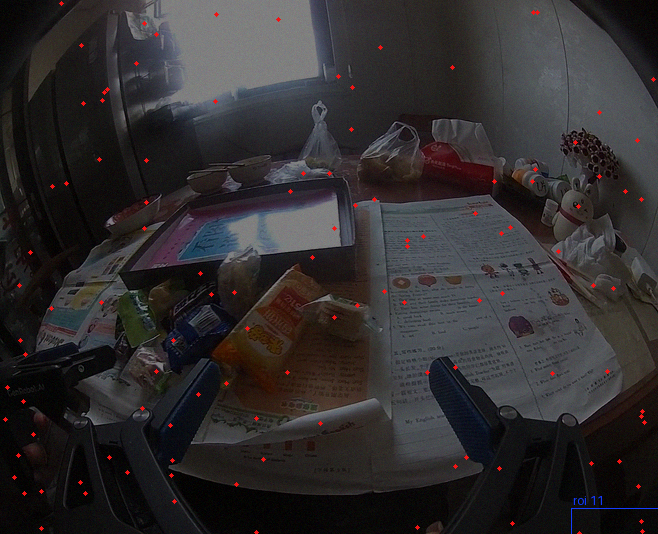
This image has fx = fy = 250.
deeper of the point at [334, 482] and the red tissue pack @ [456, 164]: The red tissue pack @ [456, 164]
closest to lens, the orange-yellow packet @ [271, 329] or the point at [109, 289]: The orange-yellow packet @ [271, 329]
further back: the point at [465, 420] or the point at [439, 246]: The point at [439, 246]
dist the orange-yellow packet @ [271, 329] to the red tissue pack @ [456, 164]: 19 inches
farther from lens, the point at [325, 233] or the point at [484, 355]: The point at [325, 233]
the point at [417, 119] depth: 38 inches
